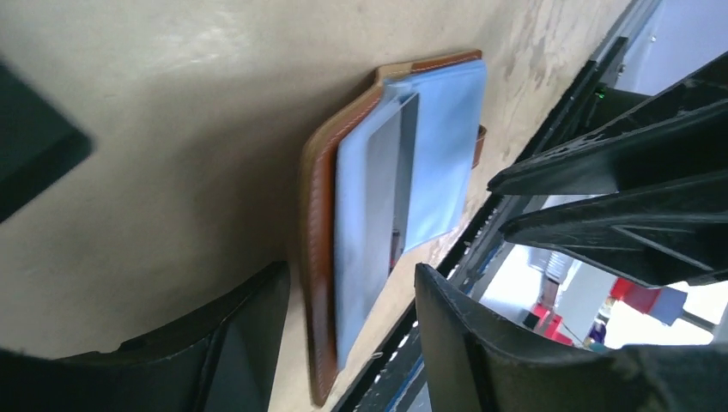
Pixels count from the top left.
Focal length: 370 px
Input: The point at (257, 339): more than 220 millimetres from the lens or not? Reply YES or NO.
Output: NO
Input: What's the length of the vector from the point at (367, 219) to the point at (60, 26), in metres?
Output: Between the point at (367, 219) and the point at (60, 26), the distance is 0.089 metres.
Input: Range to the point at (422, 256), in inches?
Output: From where the picture was taken, the point at (422, 256) is about 10.2 inches away.
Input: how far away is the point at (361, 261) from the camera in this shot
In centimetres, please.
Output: The range from the camera to the point at (361, 261) is 12.9 centimetres.
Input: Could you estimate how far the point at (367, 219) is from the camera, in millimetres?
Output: In camera coordinates, the point at (367, 219) has a depth of 124 millimetres.
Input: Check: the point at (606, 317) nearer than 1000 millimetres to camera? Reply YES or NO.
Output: NO
